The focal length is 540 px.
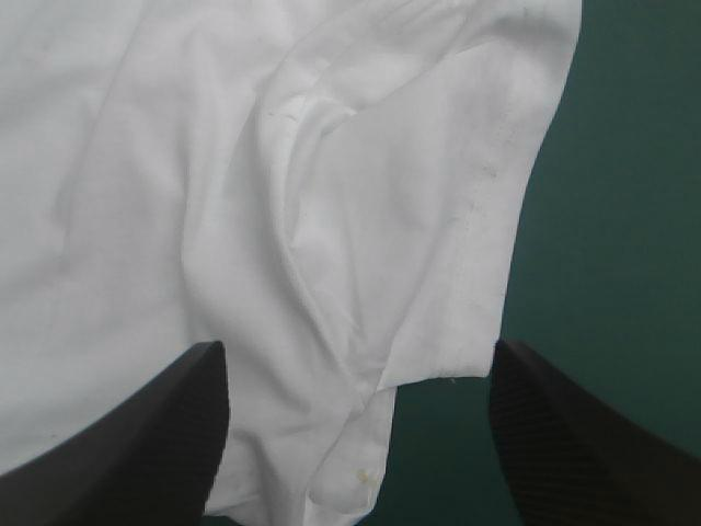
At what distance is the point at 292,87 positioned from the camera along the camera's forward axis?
21.9cm

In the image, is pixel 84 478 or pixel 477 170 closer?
pixel 84 478

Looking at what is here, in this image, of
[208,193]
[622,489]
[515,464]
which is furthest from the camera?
[208,193]

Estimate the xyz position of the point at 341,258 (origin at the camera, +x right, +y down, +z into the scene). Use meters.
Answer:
(-0.004, 0.009, 0.233)

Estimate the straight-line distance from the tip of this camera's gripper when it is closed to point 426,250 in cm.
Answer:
11.0

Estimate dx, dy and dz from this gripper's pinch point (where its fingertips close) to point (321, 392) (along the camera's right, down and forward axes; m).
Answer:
(-0.014, 0.036, 0.115)

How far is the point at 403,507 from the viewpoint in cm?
24.2

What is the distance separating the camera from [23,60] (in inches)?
8.98

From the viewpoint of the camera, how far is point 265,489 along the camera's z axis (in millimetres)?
238

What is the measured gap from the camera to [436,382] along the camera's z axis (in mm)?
239

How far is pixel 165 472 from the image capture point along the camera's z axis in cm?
8.8

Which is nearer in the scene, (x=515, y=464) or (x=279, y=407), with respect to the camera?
(x=515, y=464)

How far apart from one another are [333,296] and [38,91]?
0.495 feet

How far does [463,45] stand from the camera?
218 millimetres

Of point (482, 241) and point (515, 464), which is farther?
point (482, 241)

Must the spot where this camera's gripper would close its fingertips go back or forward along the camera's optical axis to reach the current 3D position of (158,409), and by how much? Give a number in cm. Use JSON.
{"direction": "back", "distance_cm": 3.3}

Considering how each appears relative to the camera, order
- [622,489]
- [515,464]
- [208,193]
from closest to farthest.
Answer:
[622,489] < [515,464] < [208,193]

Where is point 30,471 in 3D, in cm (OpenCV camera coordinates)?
(-4.2, 3.1, 7.2)

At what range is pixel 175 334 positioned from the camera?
234mm

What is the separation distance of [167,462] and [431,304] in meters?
0.16

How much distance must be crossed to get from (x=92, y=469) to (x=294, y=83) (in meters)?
0.17

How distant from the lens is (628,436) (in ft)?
0.27

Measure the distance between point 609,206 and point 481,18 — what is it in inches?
3.82

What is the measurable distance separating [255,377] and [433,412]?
0.260 feet

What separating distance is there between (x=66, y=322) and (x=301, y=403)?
0.11 m

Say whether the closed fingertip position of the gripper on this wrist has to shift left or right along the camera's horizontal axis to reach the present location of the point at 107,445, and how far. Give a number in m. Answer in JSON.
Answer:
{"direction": "left", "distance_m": 0.036}

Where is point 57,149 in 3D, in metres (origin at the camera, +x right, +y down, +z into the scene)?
(-0.123, -0.037, 0.229)
